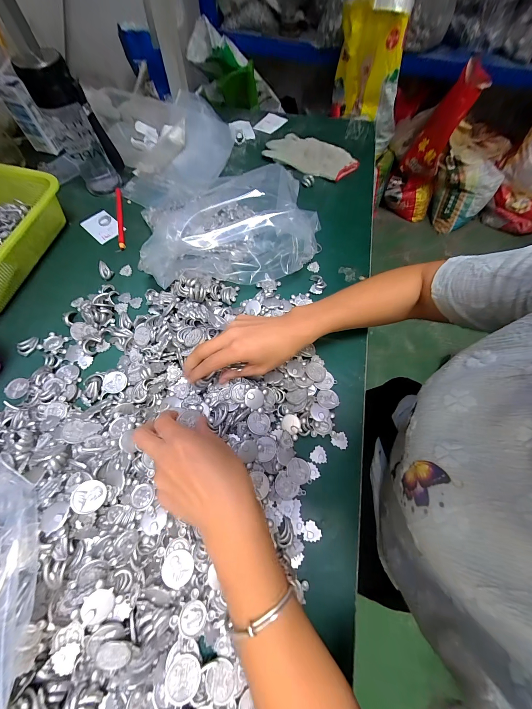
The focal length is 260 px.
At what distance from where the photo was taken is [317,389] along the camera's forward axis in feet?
1.18

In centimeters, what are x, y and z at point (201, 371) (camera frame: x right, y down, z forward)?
(-7.1, 1.9, 28.9)

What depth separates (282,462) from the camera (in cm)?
31.5

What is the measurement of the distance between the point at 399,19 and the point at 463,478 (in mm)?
1489

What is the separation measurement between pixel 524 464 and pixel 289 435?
212 mm

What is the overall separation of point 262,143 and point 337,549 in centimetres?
78.5

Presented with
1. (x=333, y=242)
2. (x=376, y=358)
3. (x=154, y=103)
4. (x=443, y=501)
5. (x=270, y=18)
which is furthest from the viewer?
(x=270, y=18)

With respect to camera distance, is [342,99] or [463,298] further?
[342,99]

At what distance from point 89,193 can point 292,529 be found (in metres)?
0.69

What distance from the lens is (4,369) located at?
0.37 meters

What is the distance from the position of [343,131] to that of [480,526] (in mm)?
765

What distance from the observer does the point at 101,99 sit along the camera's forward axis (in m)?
0.61

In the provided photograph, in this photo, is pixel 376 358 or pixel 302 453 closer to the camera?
pixel 302 453

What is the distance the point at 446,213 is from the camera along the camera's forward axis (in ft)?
4.78

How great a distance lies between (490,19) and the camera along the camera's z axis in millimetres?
1031

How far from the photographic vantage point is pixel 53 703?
0.22m

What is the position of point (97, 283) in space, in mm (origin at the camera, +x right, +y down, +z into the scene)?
(-279, -117, 432)

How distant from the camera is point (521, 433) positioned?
186mm

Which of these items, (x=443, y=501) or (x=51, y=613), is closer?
(x=443, y=501)

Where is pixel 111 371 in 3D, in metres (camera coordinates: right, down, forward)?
(-0.208, 0.023, 0.353)

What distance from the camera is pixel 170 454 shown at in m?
0.21

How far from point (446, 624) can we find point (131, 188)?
2.516ft

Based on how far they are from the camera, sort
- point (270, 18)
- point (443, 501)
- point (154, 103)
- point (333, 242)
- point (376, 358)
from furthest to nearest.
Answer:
point (270, 18) > point (376, 358) > point (154, 103) > point (333, 242) > point (443, 501)
